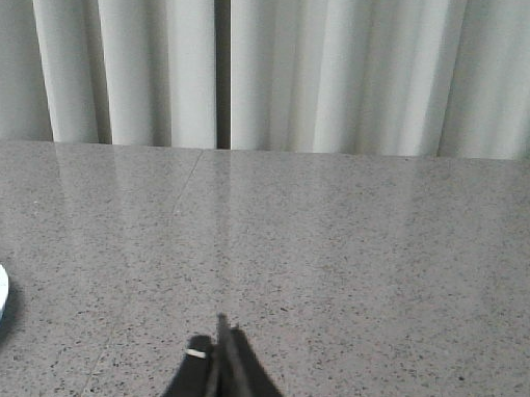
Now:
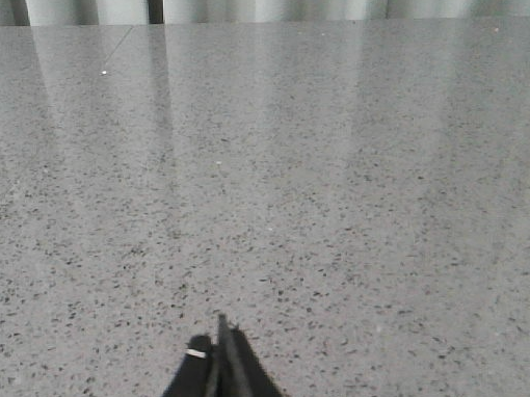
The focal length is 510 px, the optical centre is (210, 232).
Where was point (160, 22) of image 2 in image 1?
[226, 147]
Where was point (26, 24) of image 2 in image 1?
[108, 142]
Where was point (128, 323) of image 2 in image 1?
out of view
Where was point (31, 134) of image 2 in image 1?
[116, 287]
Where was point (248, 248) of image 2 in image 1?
out of view
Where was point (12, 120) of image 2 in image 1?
[100, 267]
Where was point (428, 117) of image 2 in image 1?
[472, 299]
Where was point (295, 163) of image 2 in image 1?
[347, 347]
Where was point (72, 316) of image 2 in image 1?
out of view
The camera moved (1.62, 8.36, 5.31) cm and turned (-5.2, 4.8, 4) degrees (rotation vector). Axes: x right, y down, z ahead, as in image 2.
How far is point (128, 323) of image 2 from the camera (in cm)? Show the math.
In image 1: out of view, so can't triangulate
Estimated depth ~ 20.3 cm
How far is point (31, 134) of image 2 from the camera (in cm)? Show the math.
In image 1: (116, 287)
Lens distortion: small
Without the rotation = (116, 287) rotated by (5.2, -4.8, -4) degrees = (74, 249)
Shift in y = 249 - 134 = 115 px
Pixels from centre = 249 - 232 = 17 px
Depth = (focal length * move down - pixels from centre * move ahead) / shift = (510 * 8.36 - 17 * 5.31) / 115 = (4263.6 - 90.27) / 115 = 4173.33 / 115 = 36.3 cm
